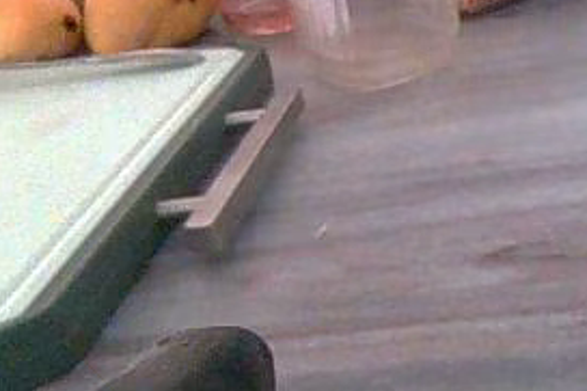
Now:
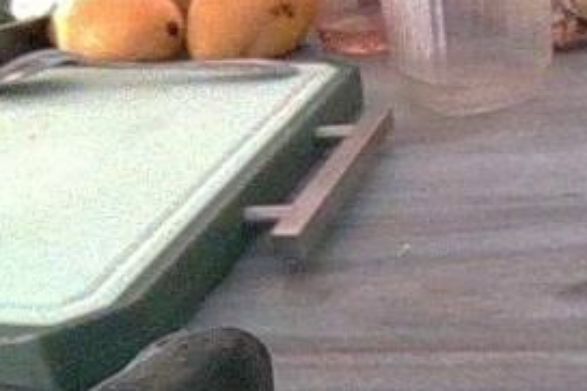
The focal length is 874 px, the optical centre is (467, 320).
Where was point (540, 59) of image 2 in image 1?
[448, 27]
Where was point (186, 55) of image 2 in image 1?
[86, 49]
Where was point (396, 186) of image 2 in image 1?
[310, 168]
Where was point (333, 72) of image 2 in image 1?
[239, 56]
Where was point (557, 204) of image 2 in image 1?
[472, 172]
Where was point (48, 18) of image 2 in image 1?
out of view
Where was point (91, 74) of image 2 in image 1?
out of view
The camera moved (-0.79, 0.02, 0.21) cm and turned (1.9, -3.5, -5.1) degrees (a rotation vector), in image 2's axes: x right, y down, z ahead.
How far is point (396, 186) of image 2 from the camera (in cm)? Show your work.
Same point in image 1: (310, 168)
Lens distortion: small
Corrected for the turn = (310, 168) rotated by (-1.9, 3.5, 5.1) degrees = (378, 188)
Shift in x = 378 − 396 = -18 px
Pixels from centre = 378 − 467 = -89 px
Depth = (focal length × move right − pixels from centre × move ahead) ÷ shift = (874 × (-0.79) − (-89) × 0.21) ÷ (-18) = (-690.46 − (-18.69)) ÷ (-18) = -671.77 ÷ (-18) = 37.3 cm
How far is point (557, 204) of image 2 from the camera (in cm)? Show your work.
Same point in image 1: (472, 172)
Lens distortion: small
Corrected for the turn = (472, 172) rotated by (-1.9, 3.5, 5.1) degrees = (537, 205)
Shift in x = 537 − 557 = -20 px
Pixels from centre = 537 − 467 = 70 px
Depth = (focal length × move right − pixels from centre × move ahead) ÷ shift = (874 × (-0.79) − 70 × 0.21) ÷ (-20) = (-690.46 − 14.7) ÷ (-20) = -705.16 ÷ (-20) = 35.3 cm
